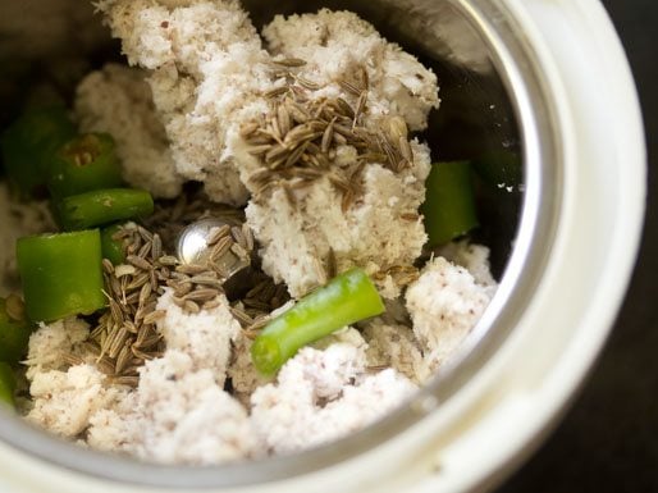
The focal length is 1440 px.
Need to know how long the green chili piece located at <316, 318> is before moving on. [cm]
2 cm.
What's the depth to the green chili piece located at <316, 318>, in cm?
19 cm.
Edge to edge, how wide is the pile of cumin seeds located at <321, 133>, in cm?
2 cm.
